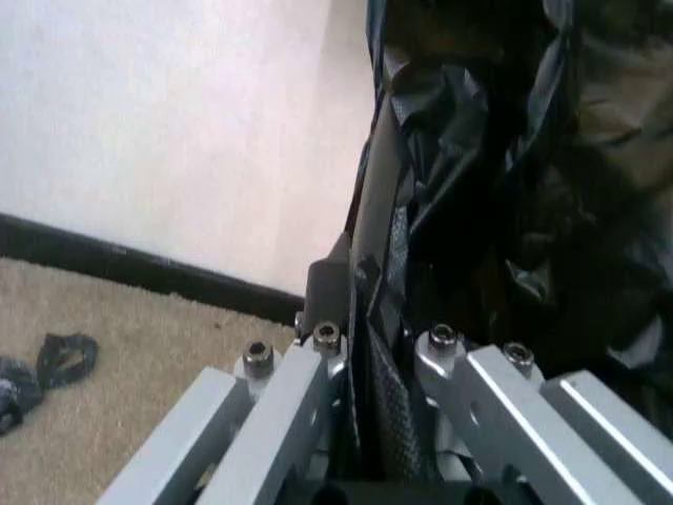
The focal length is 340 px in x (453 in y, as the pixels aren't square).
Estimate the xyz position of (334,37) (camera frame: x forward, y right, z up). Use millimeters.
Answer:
(387, 1, 186)

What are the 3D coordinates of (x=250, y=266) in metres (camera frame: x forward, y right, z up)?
(0.531, -0.131, -0.015)

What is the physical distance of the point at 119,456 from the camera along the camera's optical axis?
382 millimetres

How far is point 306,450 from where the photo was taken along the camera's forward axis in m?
0.08

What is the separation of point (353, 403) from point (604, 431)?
5.6 cm

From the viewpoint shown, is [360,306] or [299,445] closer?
[299,445]

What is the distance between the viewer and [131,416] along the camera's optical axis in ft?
1.35

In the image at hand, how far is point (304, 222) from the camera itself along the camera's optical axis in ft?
1.65

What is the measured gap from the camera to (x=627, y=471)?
6.4 centimetres

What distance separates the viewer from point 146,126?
419 mm

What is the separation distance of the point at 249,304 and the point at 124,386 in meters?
0.19

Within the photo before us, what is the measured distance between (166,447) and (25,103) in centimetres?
49.4

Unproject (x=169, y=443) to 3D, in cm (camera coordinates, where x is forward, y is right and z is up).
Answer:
(6.5, -3.2, -2.8)

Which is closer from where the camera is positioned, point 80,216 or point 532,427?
point 532,427

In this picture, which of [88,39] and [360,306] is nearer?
[360,306]

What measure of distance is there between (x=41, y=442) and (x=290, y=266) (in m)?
0.33

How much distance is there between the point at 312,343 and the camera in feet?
0.31

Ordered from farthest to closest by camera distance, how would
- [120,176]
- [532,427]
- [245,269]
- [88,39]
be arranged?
[245,269] → [120,176] → [88,39] → [532,427]

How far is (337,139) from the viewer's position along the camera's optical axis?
1.464 ft

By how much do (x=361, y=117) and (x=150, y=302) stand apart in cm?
37.2

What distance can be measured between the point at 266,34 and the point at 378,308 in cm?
35.2

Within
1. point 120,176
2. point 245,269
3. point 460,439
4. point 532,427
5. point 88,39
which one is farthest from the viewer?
point 245,269

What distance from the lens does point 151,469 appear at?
61 mm
